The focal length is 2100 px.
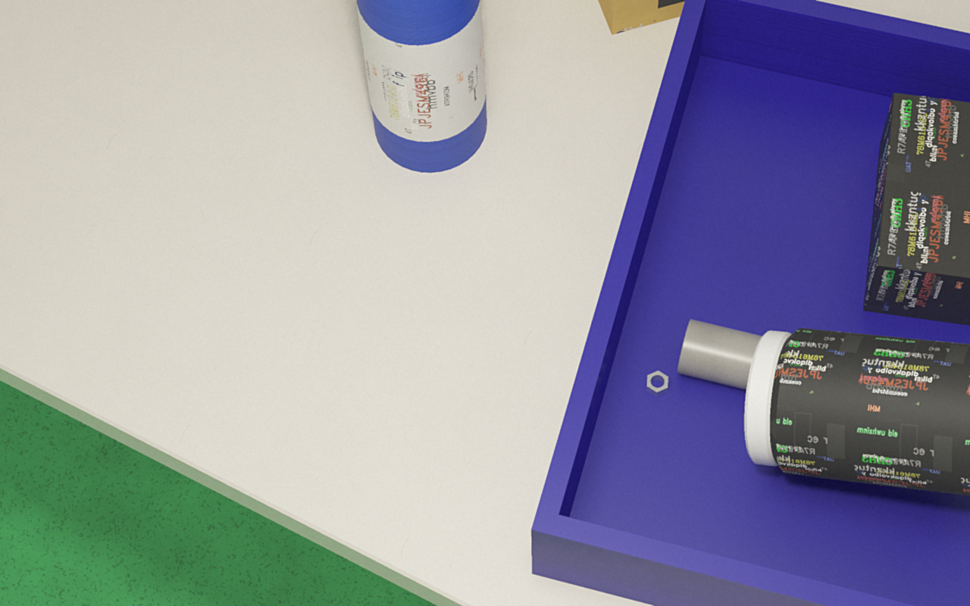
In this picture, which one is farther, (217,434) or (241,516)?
(241,516)

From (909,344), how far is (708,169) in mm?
236

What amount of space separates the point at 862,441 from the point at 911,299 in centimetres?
15.7

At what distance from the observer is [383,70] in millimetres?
1298

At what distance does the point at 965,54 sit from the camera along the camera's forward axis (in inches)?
52.84

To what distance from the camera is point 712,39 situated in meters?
1.405

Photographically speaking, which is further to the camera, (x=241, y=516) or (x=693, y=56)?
(x=241, y=516)

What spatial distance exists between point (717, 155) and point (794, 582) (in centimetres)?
33.2

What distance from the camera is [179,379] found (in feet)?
4.362

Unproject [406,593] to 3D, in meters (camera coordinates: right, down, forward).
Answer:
(-0.077, 0.284, 2.049)

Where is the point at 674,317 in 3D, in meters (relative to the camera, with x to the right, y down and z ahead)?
(0.120, 0.009, 1.337)

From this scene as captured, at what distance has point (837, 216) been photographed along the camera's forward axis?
136.7 centimetres

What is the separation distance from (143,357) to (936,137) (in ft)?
1.706

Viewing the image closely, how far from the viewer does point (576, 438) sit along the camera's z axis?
4.009 ft

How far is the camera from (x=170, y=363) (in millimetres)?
1335

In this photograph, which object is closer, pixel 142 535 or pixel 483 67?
pixel 483 67

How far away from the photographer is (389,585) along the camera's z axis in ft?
6.736
